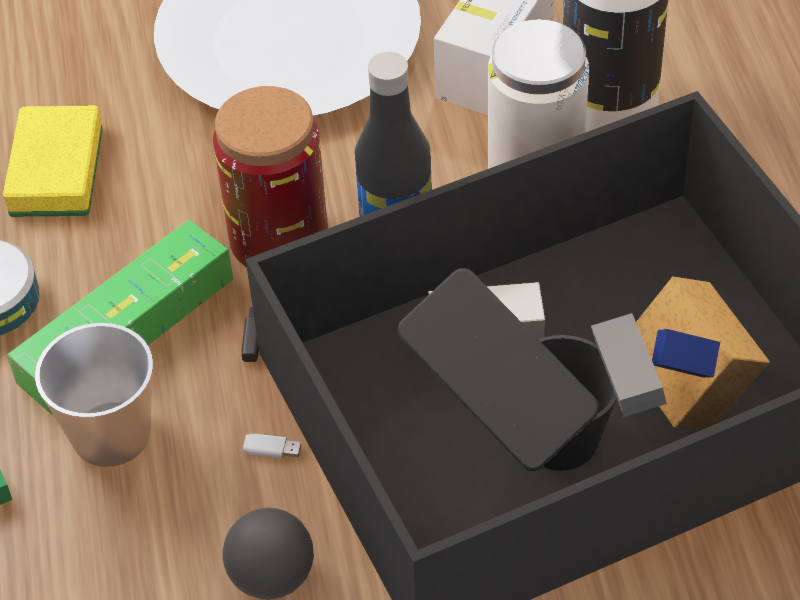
[INFO] the box located at x=707, y=322–the point at x=765, y=458 distance: 0.11 m.
[INFO] the sponge located at x=53, y=161–the cup located at x=99, y=384 distance: 0.25 m.
[INFO] the point at x=157, y=108–the point at x=658, y=5 distance: 0.47 m.
[INFO] the point at x=334, y=148–the point at x=622, y=456 distance: 0.41 m.
[INFO] the point at x=567, y=465–the point at x=389, y=447 distance: 0.14 m.
[INFO] the box located at x=707, y=322 depth value: 1.43 m.
[INFO] the sponge located at x=53, y=161 camera depth: 1.65 m.
